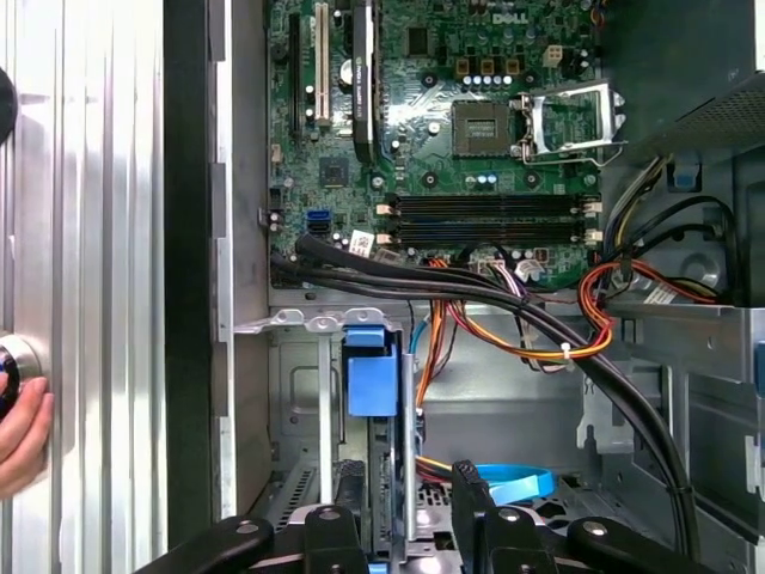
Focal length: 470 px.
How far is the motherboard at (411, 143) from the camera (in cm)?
34.3
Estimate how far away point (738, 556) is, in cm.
21.2
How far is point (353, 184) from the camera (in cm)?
35.1
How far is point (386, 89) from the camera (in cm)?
35.2
